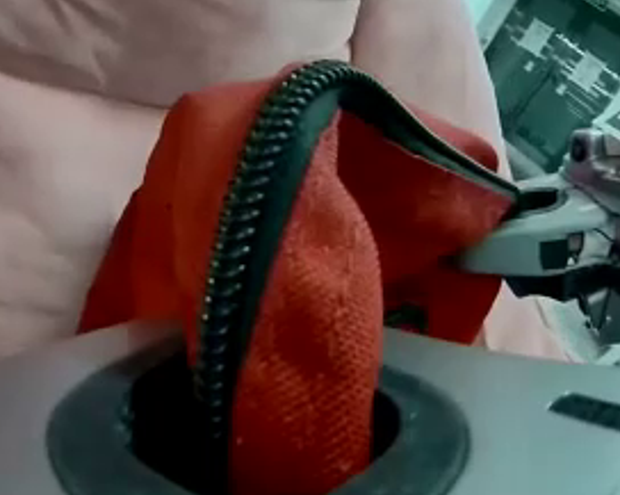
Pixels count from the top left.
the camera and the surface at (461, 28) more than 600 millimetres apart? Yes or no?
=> no
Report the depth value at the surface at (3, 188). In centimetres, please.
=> 13.2 centimetres
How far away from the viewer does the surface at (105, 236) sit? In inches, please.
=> 7.5 inches
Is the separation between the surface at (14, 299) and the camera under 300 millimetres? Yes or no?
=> yes
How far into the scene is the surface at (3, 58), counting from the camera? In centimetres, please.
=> 10.6 centimetres
